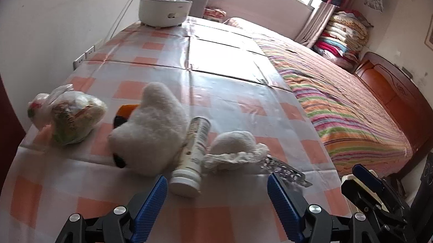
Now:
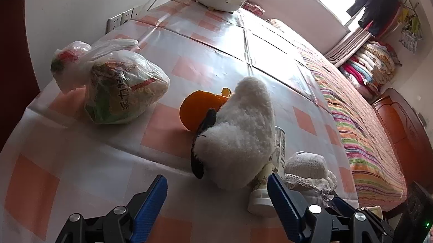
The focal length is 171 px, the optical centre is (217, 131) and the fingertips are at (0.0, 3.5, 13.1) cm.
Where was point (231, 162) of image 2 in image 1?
[130, 150]
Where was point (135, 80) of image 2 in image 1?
[76, 110]
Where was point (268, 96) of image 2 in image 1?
[165, 94]
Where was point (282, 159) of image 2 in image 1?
[200, 143]
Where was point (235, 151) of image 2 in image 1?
[129, 141]
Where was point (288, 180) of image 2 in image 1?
[206, 160]
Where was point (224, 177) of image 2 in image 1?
[134, 164]
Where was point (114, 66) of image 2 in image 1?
[62, 105]
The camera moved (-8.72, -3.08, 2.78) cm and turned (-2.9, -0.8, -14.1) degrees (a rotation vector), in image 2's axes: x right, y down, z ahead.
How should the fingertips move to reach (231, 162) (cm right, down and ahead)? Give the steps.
In image 1: (130, 150)
Lens distortion: too large to triangulate
Estimated depth ≈ 11.5 cm
Right of the camera = (x - centre x) * depth / focal length = (231 - 217) * 11.5 / 171 = 0.9 cm
Down from the camera = (y - centre y) * depth / focal length = (162 - 131) * 11.5 / 171 = 2.1 cm
From the fingertips = (right, down, depth) - fingertips = (0.9, 2.1, 11.5) - (0.0, 3.5, 13.1) = (0.9, -1.4, -1.6) cm
Between the fingers? maybe
